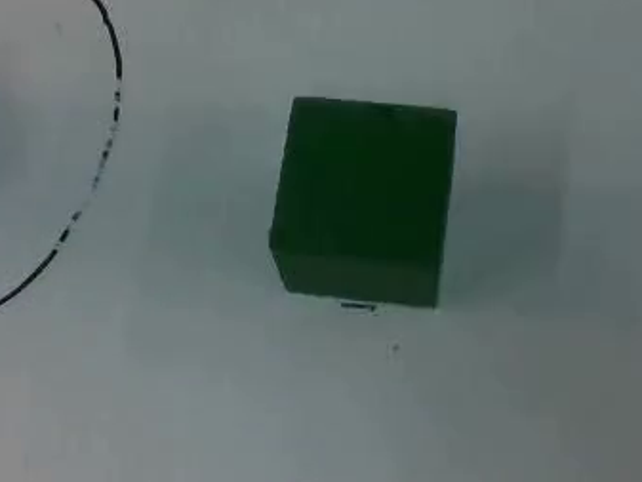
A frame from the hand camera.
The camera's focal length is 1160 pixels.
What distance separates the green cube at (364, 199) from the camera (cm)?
32.8 centimetres.

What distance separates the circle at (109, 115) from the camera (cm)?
40.0 centimetres.

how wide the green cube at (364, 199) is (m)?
0.048 metres.

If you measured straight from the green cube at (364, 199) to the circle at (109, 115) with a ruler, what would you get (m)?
0.118 metres.

